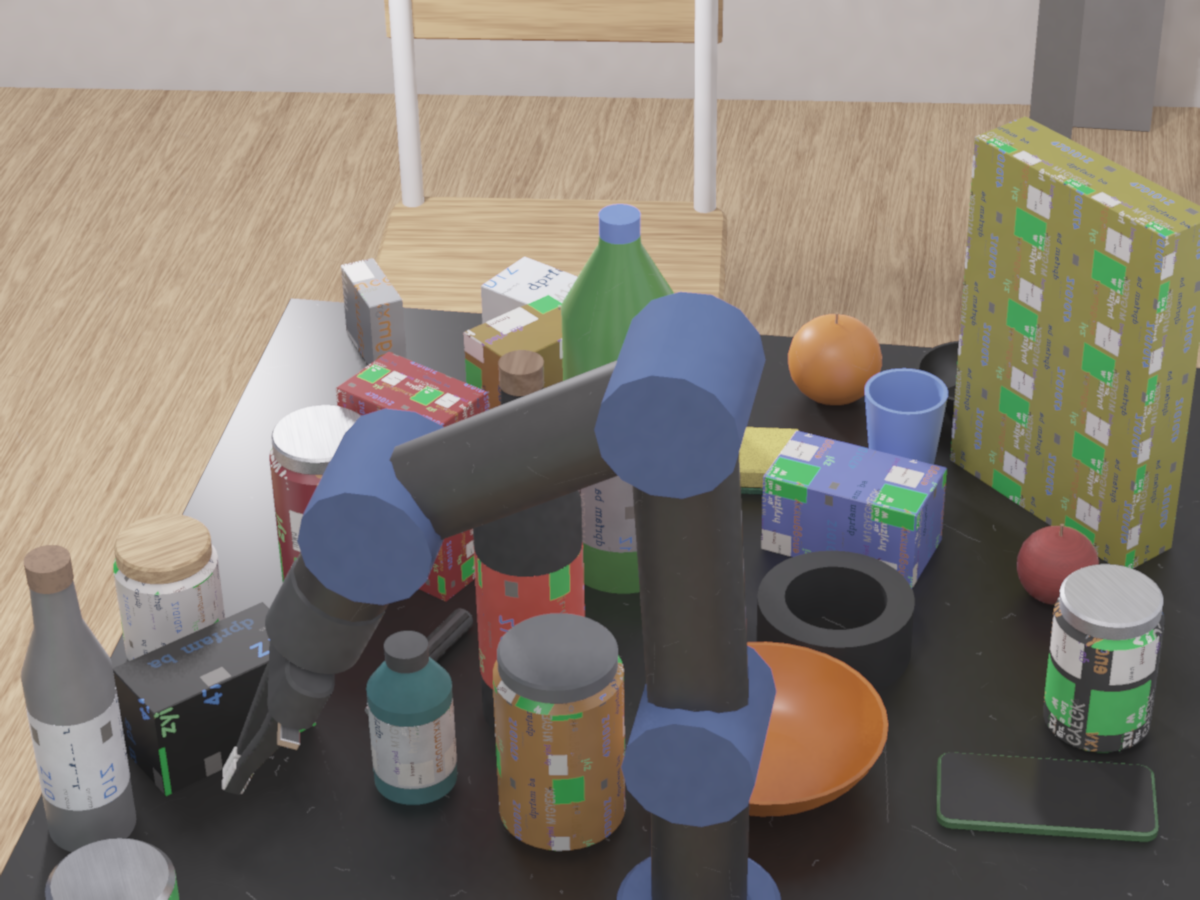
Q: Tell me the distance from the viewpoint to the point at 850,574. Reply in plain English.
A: The range from the camera to the point at 850,574 is 6.4 feet.
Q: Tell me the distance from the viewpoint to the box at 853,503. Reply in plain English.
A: The range from the camera to the box at 853,503 is 6.5 feet.
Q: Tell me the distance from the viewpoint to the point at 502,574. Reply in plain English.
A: The range from the camera to the point at 502,574 is 5.8 feet.
